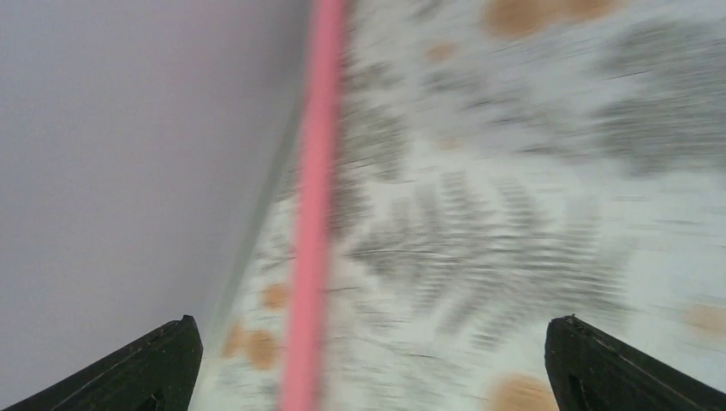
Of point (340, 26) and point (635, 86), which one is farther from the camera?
point (340, 26)
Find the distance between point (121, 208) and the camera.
23.4 centimetres
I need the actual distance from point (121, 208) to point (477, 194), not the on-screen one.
22.3 centimetres
